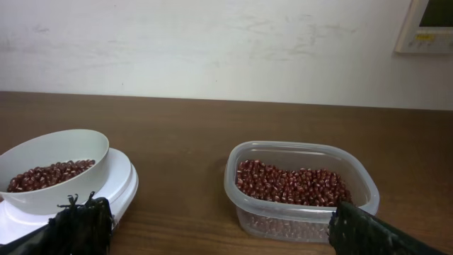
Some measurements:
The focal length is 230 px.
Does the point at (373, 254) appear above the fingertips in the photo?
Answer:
no
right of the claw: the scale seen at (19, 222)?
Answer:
no
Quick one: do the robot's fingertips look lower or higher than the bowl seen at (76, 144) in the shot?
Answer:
lower
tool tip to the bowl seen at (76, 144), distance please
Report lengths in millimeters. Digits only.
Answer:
304
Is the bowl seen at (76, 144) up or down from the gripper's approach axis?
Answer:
down
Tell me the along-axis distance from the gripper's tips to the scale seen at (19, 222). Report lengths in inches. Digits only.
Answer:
4.3
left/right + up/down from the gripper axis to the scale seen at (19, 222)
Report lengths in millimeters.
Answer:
223 to the left, 126 down
